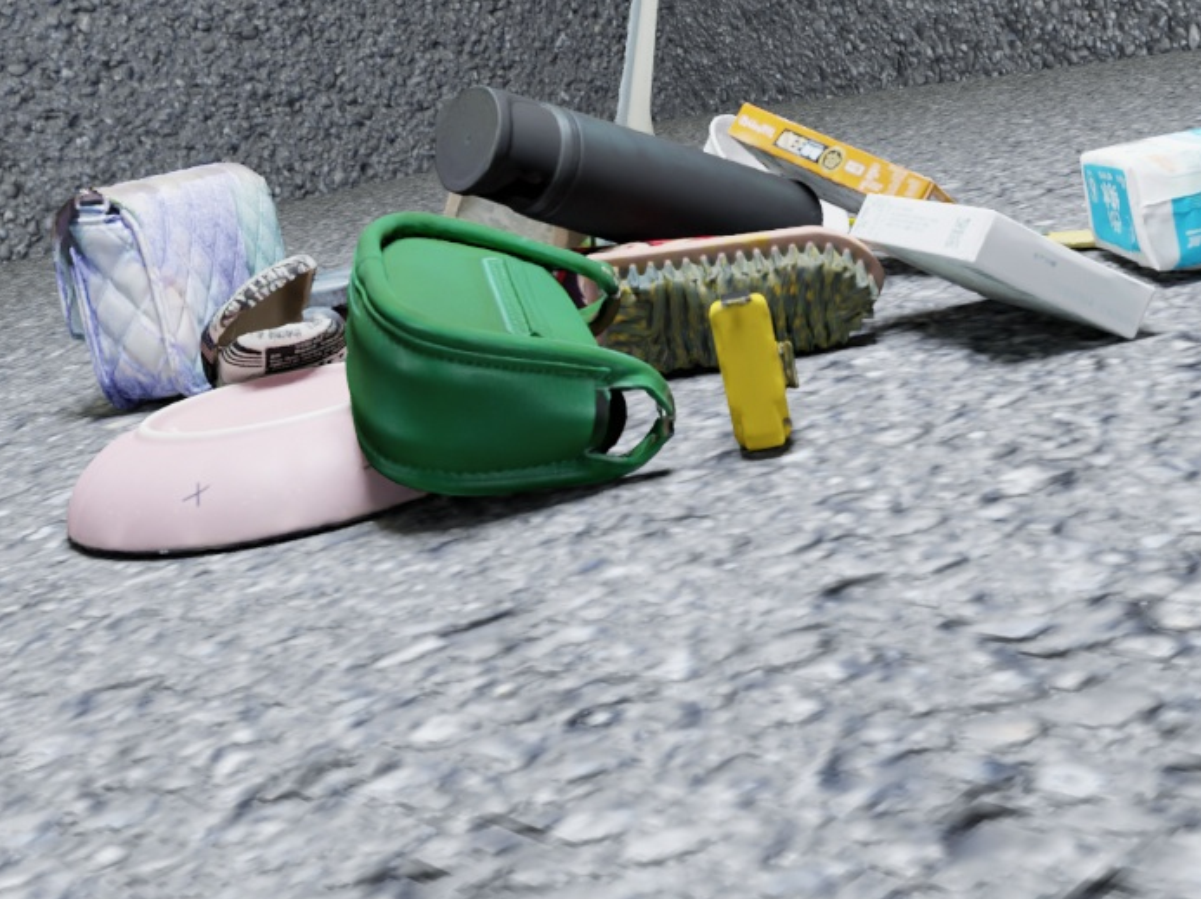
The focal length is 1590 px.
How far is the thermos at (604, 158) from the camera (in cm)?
91.5
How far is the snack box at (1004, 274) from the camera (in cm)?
73.8
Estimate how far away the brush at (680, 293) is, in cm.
78.0
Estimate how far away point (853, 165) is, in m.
0.959
